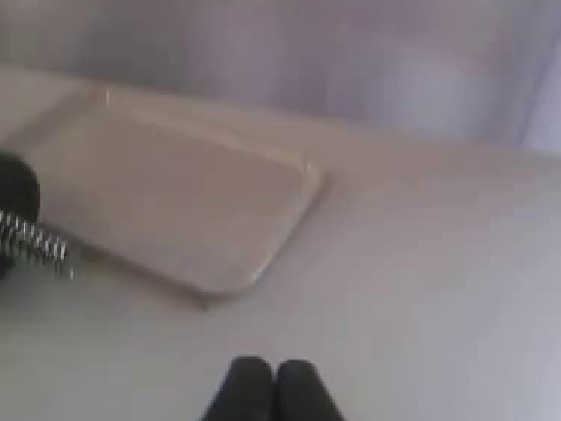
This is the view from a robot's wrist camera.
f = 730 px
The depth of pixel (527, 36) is 66.2 centimetres.
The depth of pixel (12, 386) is 44.2 centimetres.
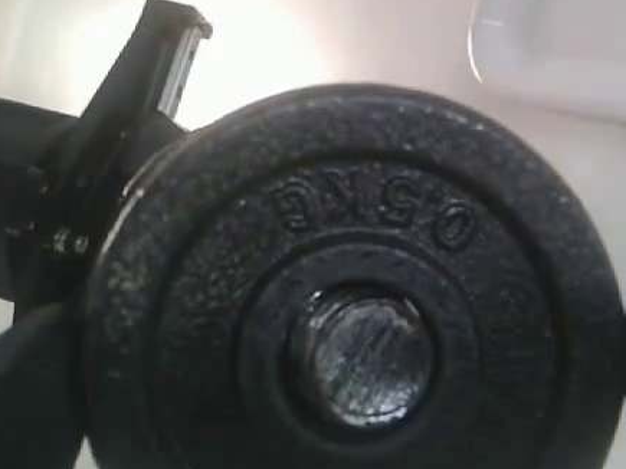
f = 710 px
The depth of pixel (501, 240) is 9.3 centimetres.
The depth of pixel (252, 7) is 42.0 centimetres.
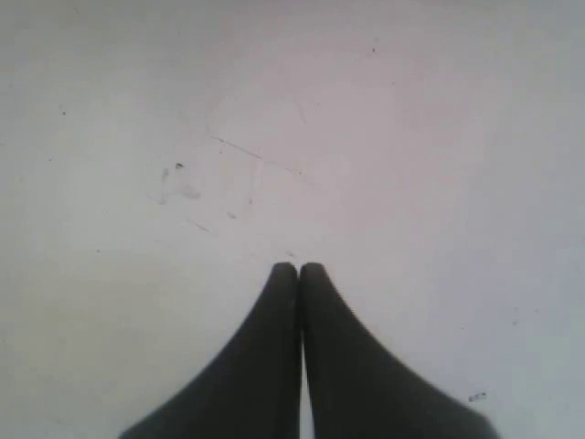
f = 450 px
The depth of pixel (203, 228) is 19.8 centimetres.
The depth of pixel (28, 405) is 21.6 centimetres.
